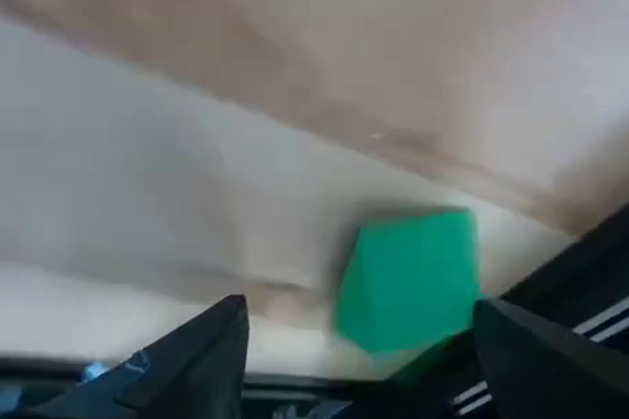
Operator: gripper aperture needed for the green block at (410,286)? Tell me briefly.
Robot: Approximately 3.6 cm.
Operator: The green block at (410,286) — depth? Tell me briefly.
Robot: It's about 11.4 cm away.
